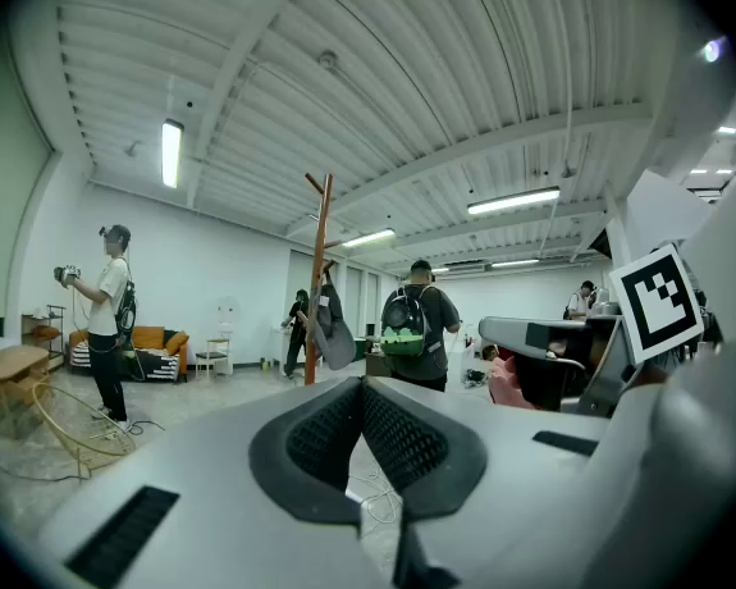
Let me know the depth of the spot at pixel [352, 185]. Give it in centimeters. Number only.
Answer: 284.0
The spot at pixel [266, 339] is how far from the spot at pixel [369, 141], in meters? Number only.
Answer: 4.642
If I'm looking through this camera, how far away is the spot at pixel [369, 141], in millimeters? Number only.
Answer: 1947
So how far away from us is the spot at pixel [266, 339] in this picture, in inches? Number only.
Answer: 174.1
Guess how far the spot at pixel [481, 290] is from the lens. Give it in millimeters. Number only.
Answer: 5846
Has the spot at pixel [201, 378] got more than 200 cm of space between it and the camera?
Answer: yes
